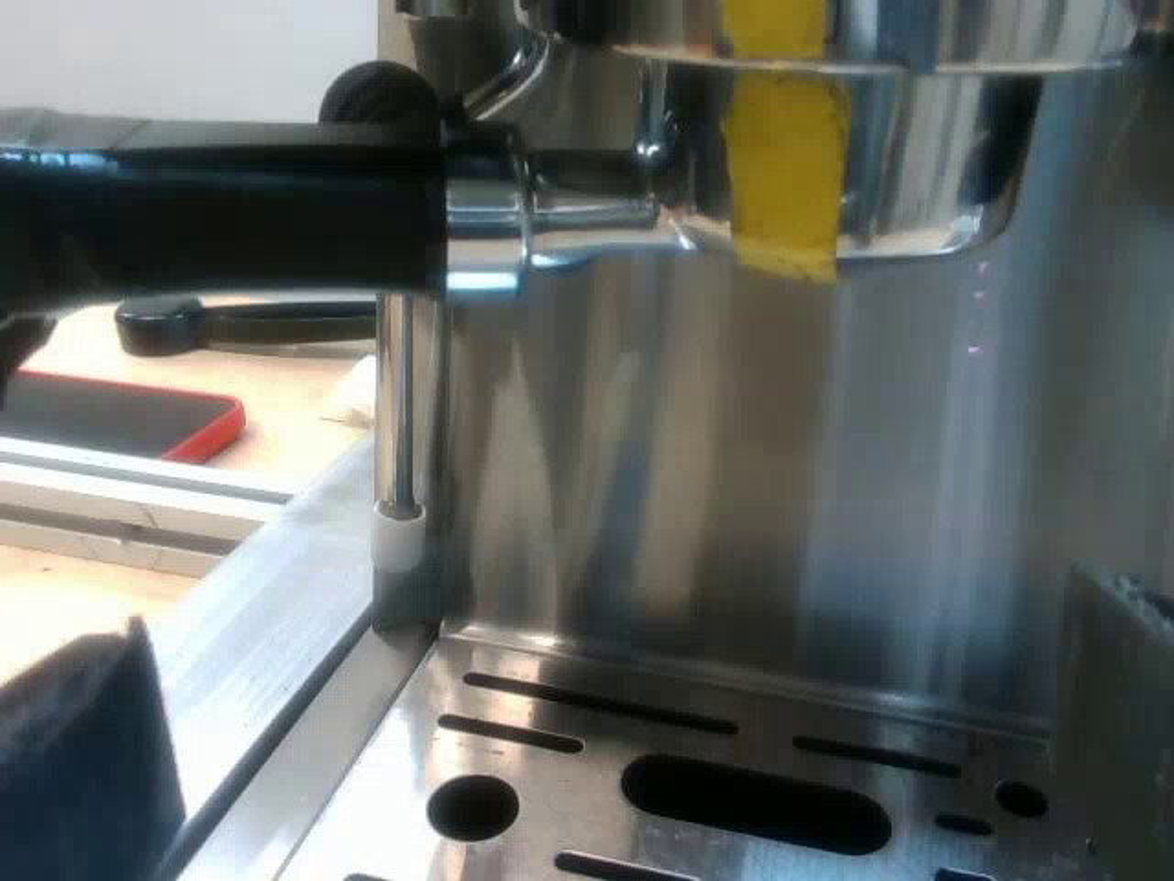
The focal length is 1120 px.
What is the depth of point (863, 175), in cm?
16.5
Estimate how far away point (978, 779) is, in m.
0.243
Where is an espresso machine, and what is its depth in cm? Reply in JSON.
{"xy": [756, 564], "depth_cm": 26.3}
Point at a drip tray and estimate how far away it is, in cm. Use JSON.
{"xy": [516, 762], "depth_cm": 24.4}
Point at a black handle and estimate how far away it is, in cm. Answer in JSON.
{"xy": [116, 206], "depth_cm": 17.0}
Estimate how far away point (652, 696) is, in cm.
26.7
